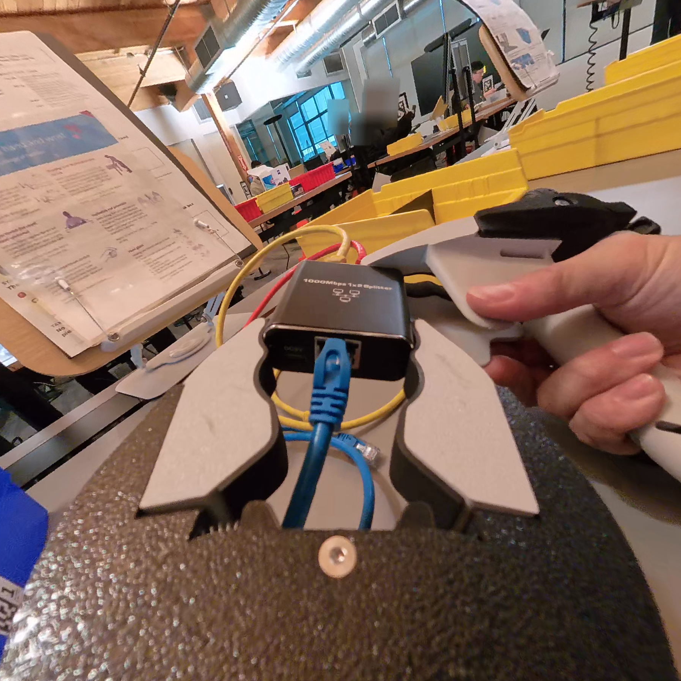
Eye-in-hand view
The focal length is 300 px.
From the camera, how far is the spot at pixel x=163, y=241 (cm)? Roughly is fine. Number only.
43
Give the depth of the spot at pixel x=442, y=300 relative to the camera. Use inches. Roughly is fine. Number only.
7
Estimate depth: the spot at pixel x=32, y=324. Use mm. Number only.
327
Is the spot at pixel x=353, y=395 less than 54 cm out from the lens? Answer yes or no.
yes
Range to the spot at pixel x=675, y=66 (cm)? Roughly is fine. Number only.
57
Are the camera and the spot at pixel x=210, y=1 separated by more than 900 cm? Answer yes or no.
no
